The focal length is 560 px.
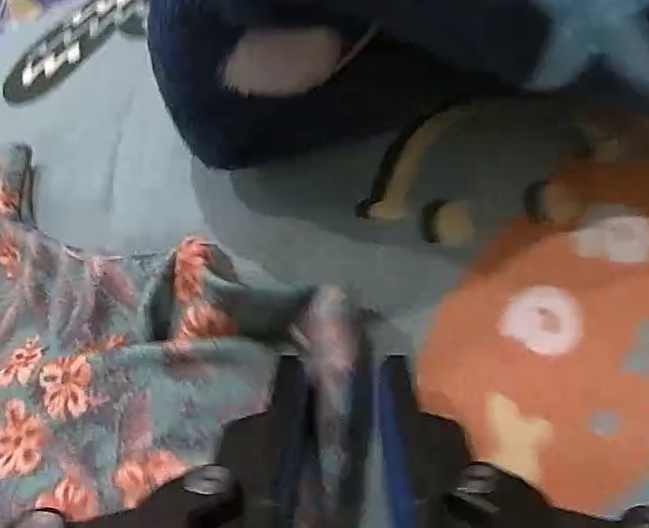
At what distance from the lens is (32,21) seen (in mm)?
314

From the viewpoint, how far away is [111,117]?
0.212 m

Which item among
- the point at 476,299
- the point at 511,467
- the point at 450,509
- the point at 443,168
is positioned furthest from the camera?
the point at 443,168

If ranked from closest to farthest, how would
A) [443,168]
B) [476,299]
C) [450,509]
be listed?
[450,509], [476,299], [443,168]

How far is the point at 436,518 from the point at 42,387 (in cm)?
11.8

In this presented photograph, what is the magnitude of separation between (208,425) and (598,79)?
12.3cm

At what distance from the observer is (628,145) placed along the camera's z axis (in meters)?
0.145

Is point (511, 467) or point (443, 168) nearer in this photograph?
point (511, 467)

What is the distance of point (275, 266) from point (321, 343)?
1.35 inches

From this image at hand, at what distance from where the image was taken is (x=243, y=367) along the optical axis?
126mm

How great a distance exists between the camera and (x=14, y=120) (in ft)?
0.780

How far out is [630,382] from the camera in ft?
0.371

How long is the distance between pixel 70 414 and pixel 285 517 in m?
0.081

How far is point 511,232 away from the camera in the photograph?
141mm

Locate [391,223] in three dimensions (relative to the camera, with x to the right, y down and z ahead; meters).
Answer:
(0.018, -0.011, 0.151)

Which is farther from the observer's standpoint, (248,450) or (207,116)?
(207,116)

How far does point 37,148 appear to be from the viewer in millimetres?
217

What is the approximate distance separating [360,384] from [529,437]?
41 mm

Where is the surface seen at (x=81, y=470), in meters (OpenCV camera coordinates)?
(-0.061, 0.052, 0.124)

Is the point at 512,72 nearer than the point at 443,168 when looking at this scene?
Yes

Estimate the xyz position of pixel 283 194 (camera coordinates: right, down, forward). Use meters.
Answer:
(-0.012, -0.021, 0.165)

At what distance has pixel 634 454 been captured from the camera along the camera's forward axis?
10.5 centimetres

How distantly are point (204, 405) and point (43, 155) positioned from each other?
0.150 m
